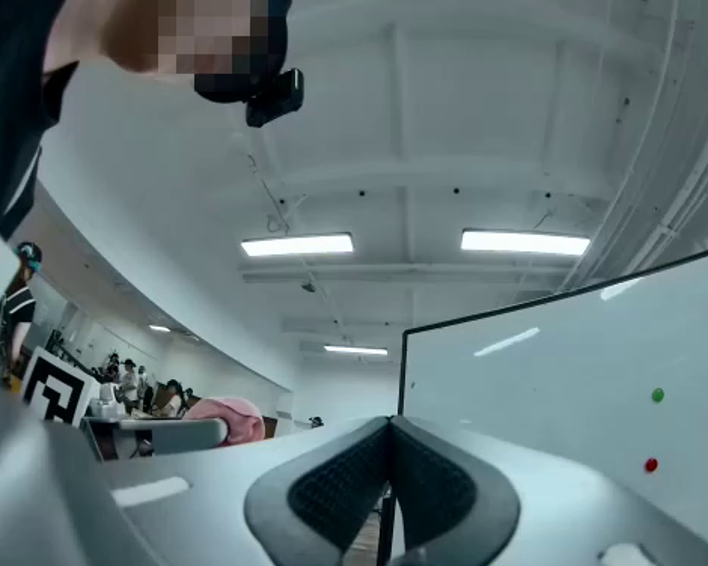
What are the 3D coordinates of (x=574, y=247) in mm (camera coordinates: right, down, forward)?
(1857, -360, 1413)

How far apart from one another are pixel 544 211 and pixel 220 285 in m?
4.529

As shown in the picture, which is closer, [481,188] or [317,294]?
[481,188]

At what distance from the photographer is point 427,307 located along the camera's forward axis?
3753mm

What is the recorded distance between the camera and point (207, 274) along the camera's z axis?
316.2 centimetres

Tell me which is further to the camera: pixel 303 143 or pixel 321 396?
pixel 321 396

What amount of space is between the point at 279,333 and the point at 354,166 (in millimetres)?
3761

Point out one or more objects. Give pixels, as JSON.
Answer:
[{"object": "whiteboard", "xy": [613, 390]}]

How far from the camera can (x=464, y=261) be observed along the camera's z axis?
290.2 centimetres

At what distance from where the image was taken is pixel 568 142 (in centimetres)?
143.6

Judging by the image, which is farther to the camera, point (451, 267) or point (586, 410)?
point (451, 267)

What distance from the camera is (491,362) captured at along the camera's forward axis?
55.7 centimetres

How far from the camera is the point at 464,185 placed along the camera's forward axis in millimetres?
2124

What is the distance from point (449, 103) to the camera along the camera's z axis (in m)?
1.649

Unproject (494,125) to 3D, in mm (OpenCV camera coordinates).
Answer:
(1223, -1492, 1647)

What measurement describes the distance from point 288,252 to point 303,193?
0.843 metres

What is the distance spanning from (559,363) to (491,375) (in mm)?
191

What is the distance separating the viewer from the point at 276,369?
4581 mm
